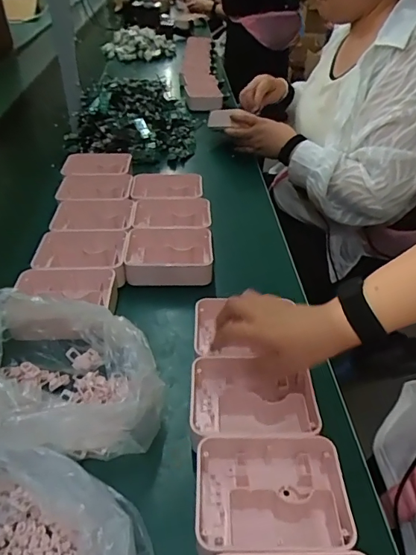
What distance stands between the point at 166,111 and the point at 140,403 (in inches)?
33.08

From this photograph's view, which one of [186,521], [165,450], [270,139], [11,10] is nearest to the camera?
[186,521]

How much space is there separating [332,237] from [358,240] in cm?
5.8

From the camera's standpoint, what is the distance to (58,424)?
393mm

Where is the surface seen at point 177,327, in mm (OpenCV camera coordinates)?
(-41, 65, 585)

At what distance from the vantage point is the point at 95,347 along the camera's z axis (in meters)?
0.512

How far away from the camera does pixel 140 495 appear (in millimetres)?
410

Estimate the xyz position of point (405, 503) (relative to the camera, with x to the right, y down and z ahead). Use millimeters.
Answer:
(193, 221, 435)

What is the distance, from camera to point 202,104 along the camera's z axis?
1204 mm

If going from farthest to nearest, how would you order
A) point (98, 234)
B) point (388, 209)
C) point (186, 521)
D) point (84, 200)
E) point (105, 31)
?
point (105, 31) → point (388, 209) → point (84, 200) → point (98, 234) → point (186, 521)

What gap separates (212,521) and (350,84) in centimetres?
79.0

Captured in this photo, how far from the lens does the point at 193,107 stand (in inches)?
47.32

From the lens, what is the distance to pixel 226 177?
36.39 inches

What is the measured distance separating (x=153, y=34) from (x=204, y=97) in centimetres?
68.8

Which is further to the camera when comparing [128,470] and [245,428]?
[245,428]

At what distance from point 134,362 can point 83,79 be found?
0.781m

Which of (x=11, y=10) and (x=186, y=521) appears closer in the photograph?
(x=186, y=521)

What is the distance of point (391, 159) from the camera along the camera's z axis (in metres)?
0.795

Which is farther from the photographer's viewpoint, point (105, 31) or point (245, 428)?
point (105, 31)

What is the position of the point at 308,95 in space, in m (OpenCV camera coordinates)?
(0.235, -0.425, 1.039)

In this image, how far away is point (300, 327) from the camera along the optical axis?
41.7cm

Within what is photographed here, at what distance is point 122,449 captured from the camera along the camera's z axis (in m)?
0.420

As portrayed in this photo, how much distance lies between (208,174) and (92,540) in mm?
728
